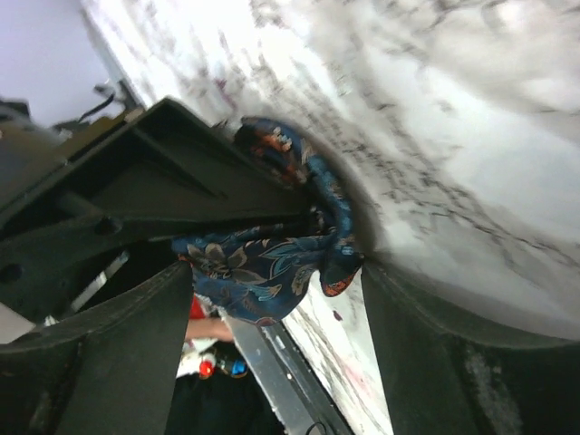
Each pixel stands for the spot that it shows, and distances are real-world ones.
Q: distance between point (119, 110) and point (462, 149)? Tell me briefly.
The distance of point (119, 110) from point (462, 149) is about 61.3 cm.
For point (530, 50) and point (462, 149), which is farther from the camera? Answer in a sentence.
As for point (530, 50) and point (462, 149), the farther away is point (462, 149).
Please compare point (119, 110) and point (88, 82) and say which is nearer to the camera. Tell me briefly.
Depth-wise, of point (119, 110) and point (88, 82), the nearer is point (119, 110).
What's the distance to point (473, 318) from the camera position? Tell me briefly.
The photo places point (473, 318) at a depth of 8.3 cm.
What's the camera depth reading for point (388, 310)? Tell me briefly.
The depth at point (388, 310) is 11.2 cm.
